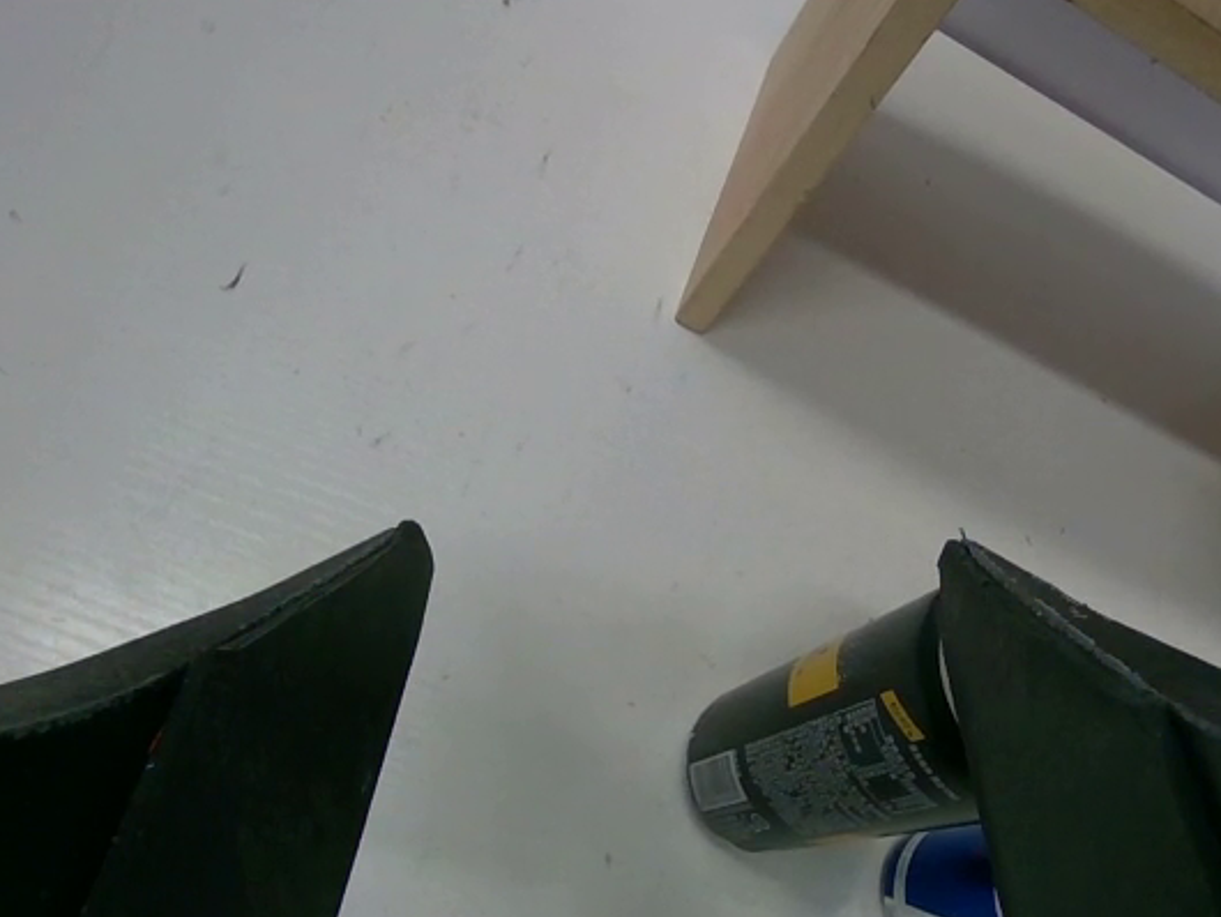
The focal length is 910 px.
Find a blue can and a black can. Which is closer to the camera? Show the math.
Blue can: pixel (941, 904), depth ≈ 29.3 cm
Black can: pixel (839, 745), depth ≈ 23.1 cm
Compare the depths: 23.1 < 29.3
Answer: black can
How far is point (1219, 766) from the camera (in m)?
0.066
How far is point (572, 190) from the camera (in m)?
0.408
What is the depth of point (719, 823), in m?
0.298
